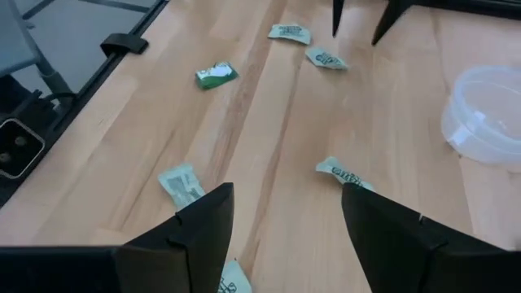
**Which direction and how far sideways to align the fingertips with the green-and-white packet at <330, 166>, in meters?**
Roughly 0.056 m to the right for the green-and-white packet at <330, 166>.

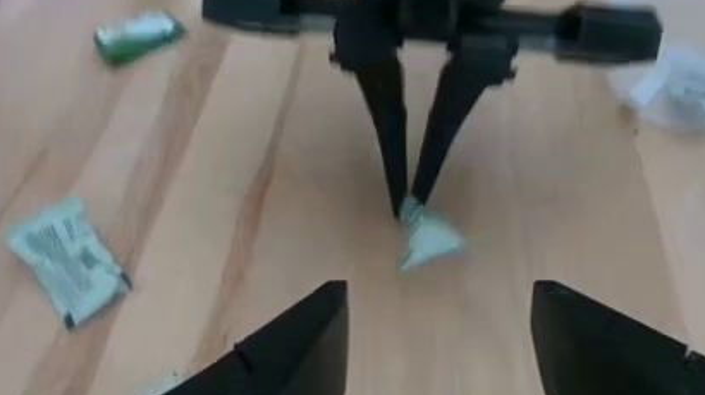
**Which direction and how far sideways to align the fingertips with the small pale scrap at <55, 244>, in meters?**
Roughly 0.153 m to the left for the small pale scrap at <55, 244>.

